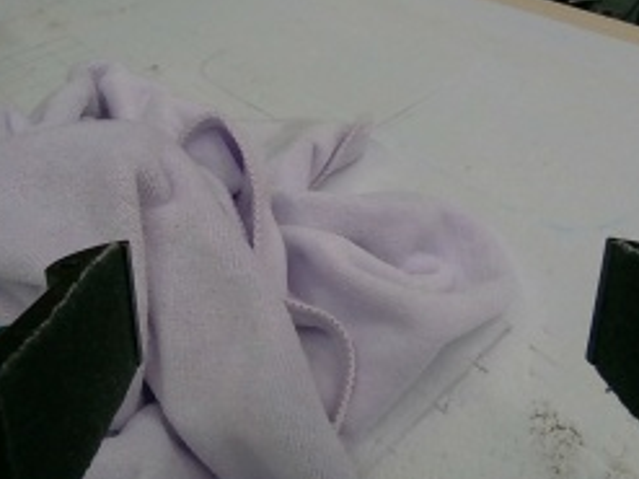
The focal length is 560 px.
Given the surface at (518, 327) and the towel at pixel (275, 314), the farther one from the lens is the surface at (518, 327).
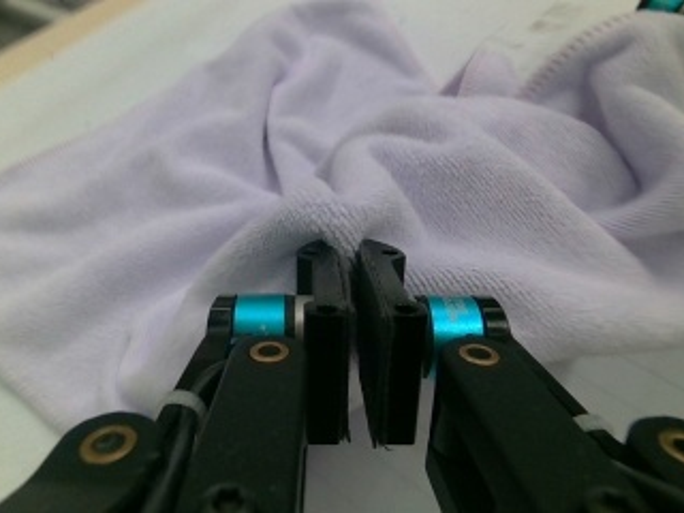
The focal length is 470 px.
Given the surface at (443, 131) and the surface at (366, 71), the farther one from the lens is the surface at (366, 71).
